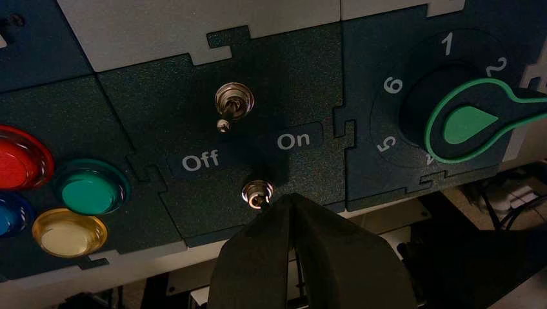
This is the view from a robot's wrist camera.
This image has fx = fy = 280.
Say the depth of the green knob at 473,125. Round it. Reply in plain English.
=> Approximately 12 centimeters.
How far is the bottom switch at 256,194 from me, looking through this camera? Round it. Reply in plain English.
=> The camera is 15 centimeters from the bottom switch at 256,194.
camera to the twin toggle at 233,103 distance pls
Round it. Reply in plain English.
=> 12 centimeters or so.
What's the camera's distance to the point at 59,225? Round it. Reply in plain English.
=> Estimated at 14 centimeters.
What's the distance to the point at 271,63 from the camera position? Round it. Reply in plain English.
=> Its depth is about 12 centimeters.
Depth reading at the point at 259,234? Round it. Reply in plain English.
=> Roughly 9 centimeters from the viewpoint.
Distance from camera to the point at 177,194: does it exceed 6 centimeters? Answer yes or no.
=> yes
How far is the point at 413,47 from me, looking through this camera? Round it. Reply in plain English.
=> About 12 centimeters.
